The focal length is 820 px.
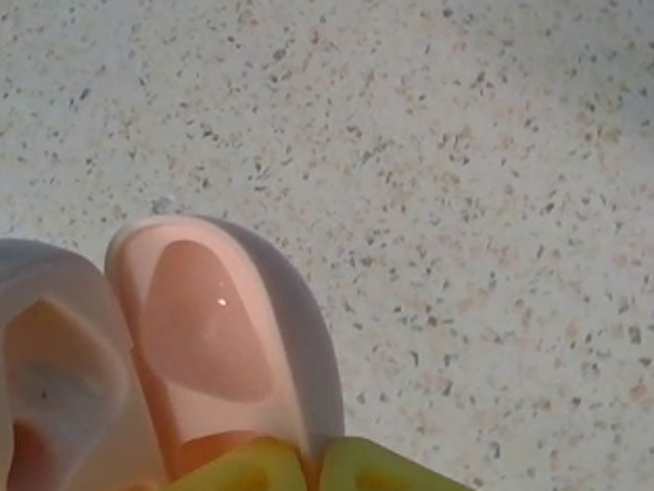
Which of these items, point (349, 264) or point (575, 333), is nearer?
point (575, 333)

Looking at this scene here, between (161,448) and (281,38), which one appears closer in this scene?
(161,448)

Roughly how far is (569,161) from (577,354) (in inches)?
2.31

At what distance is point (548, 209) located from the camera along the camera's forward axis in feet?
0.83

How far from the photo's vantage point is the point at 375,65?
0.930ft

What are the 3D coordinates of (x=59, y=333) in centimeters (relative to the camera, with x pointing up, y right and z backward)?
(-0.9, -2.9, -8.9)

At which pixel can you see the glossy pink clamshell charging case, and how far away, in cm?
(74,383), 9.0 cm

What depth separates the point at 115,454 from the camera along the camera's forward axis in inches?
3.60

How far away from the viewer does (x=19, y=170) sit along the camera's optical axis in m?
0.33

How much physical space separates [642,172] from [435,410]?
95 millimetres

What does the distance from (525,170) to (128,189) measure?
0.15m

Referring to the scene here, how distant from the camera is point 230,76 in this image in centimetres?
30.3

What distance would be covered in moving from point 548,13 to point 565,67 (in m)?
0.02

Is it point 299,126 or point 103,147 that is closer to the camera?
point 299,126

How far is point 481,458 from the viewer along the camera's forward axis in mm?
246

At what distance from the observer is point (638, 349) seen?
0.24m

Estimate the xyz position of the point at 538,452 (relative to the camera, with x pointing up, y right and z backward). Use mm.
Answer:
(-59, 60, -241)

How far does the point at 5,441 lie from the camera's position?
0.271 ft
